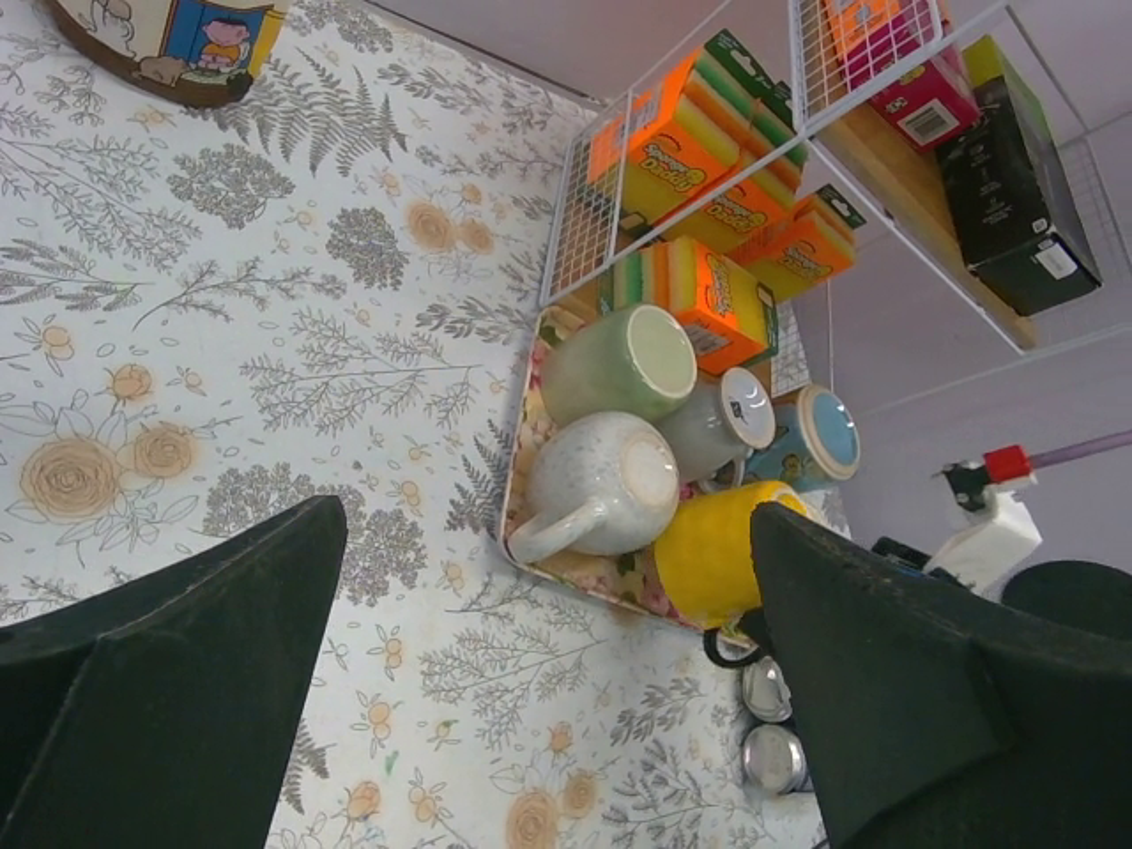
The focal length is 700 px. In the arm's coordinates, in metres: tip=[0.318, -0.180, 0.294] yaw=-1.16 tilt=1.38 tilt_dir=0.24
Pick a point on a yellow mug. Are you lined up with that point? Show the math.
Yellow mug: at (701, 552)
Where the gripper would land if lowered straight down: (189, 643)
Offset right in the image ≈ 0.275 m
Offset up in the image ≈ 0.076 m
Image right, in the arm's axes = (cos(yaw), sin(yaw)) = (cos(-1.16), sin(-1.16)) = (0.399, -0.917)
Image up, in the arm's axes = (-sin(yaw), cos(yaw)) = (0.917, 0.399)
Move = offset right × image right + offset up × image up = 0.275 × (0.399, -0.917) + 0.076 × (0.917, 0.399) = (0.179, -0.222) m
New position = tip + move = (0.318, -0.180) + (0.179, -0.222) = (0.497, -0.402) m
Length of the move = √(0.179² + (-0.222)²) = 0.285 m
Lined up (within 0.02 m)? 0.285 ≥ 0.02, so no
